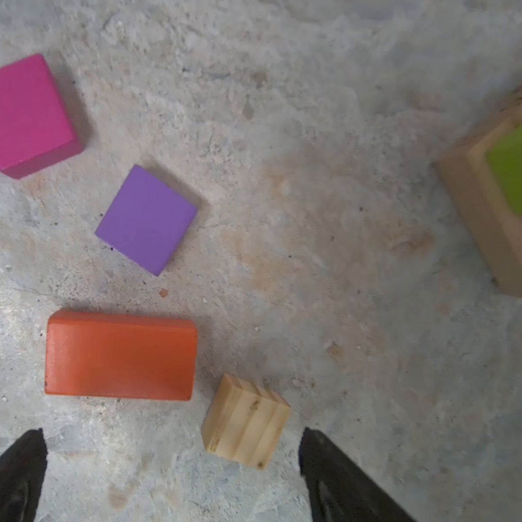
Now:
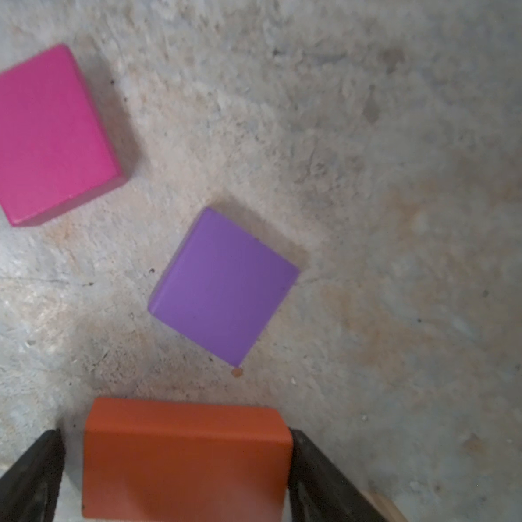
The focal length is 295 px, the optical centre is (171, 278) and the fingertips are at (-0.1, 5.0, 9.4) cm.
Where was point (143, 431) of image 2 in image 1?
[91, 323]
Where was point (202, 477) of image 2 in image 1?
[133, 357]
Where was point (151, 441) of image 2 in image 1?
[96, 329]
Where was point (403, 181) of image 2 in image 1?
[272, 158]
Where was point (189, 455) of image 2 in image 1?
[124, 340]
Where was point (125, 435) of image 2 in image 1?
[77, 325]
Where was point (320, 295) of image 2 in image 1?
[220, 236]
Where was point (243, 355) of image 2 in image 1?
[162, 268]
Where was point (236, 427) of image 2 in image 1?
[158, 323]
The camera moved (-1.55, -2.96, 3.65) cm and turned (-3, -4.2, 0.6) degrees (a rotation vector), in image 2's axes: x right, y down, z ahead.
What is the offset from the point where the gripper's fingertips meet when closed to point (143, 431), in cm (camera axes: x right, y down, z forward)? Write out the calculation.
Same point in image 1: (91, 323)
Lens distortion: small
Without the rotation = (91, 323) rotated by (3, 4.2, -0.6) degrees = (115, 307)
Shift in y = 307 - 431 = -124 px
Pixels from centre = 307 - 278 = 29 px
Depth = (focal length * move down - pixels from centre * move ahead) / shift = (295 * (-2.96) - 29 * 3.65) / (-124) = (-873.2 - 105.85) / (-124) = -979.05 / (-124) = 7.9 cm
Right of the camera: about -0.7 cm
Down from the camera: about 3.8 cm
From the fingertips = (right, down, depth) - fingertips = (-0.7, 3.8, 7.9) - (-0.1, 5.0, 9.4) = (-0.6, -1.2, -1.5) cm
Would the fingertips close on that exact spot? maybe
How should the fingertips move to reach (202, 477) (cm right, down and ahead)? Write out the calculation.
Same point in image 1: (133, 357)
Lens distortion: small
Without the rotation = (133, 357) rotated by (3, 4.2, -0.6) degrees = (156, 340)
Shift in y = 340 - 477 = -137 px
Pixels from centre = 340 - 278 = 62 px
Depth = (focal length * move down - pixels from centre * move ahead) / shift = (295 * (-2.96) - 62 * 3.65) / (-137) = (-873.2 - 226.3) / (-137) = -1099.5 / (-137) = 8.0 cm
Right of the camera: about 0.9 cm
Down from the camera: about 5.1 cm
From the fingertips = (right, down, depth) - fingertips = (0.9, 5.1, 8.0) - (-0.1, 5.0, 9.4) = (1.0, 0.1, -1.4) cm
Would the fingertips close on that exact spot? yes
